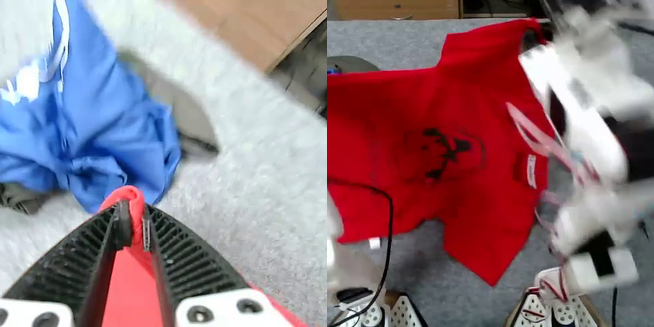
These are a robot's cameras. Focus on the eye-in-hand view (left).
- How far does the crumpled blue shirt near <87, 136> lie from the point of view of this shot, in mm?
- 291 millimetres
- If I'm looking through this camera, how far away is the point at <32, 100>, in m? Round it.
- 0.30 metres
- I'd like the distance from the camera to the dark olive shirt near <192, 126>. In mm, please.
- 373 millimetres
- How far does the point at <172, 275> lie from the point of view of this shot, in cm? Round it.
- 9 centimetres
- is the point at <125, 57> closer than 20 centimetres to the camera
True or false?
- false
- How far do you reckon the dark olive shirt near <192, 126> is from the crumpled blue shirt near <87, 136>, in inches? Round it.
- 5 inches
